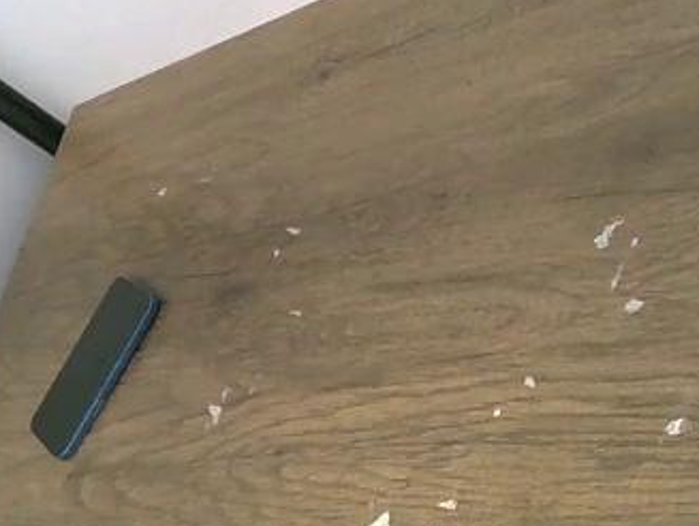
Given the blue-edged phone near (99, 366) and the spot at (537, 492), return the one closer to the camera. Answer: The spot at (537, 492).
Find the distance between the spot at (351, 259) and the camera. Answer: 54.9 centimeters.
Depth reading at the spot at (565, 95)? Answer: 50.8 centimeters.
